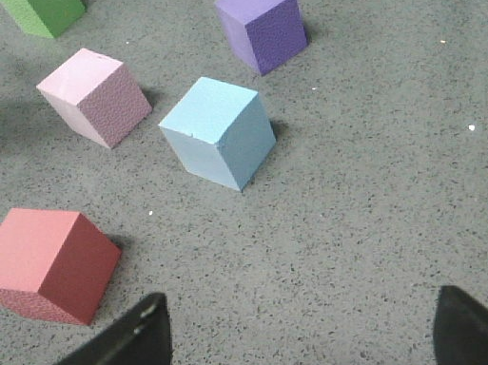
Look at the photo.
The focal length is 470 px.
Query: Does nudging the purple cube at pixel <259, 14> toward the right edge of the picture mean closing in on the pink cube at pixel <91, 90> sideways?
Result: no
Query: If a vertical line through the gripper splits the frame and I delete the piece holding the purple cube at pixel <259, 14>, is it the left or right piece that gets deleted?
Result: left
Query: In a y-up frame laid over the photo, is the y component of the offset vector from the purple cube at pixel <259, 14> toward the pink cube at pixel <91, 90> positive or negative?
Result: negative
